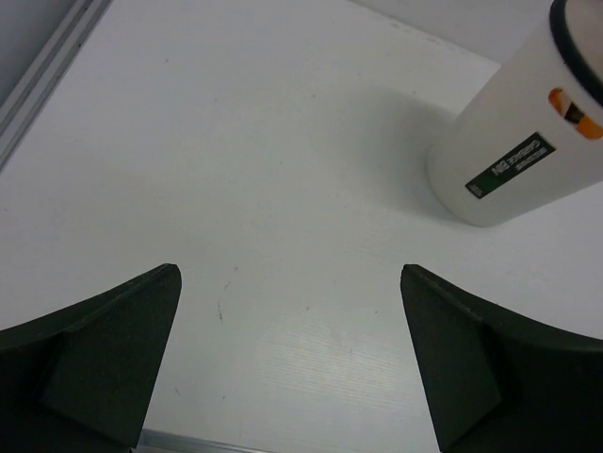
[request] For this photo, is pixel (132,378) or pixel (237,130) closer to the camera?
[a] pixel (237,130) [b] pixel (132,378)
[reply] [b] pixel (132,378)
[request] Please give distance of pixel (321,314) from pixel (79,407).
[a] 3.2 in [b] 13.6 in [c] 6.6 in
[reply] [b] 13.6 in
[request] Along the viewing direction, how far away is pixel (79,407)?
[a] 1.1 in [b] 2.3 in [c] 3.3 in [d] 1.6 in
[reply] [c] 3.3 in
